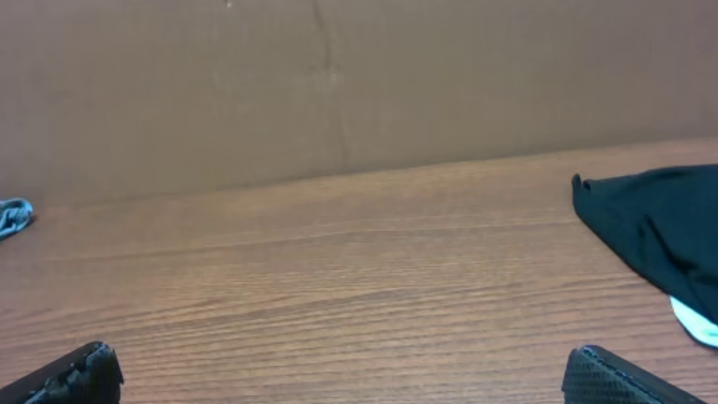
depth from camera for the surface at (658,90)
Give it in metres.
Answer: 0.574
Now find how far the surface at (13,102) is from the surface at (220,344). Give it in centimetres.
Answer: 50.4
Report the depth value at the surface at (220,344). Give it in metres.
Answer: 0.383
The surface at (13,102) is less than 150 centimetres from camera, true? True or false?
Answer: true
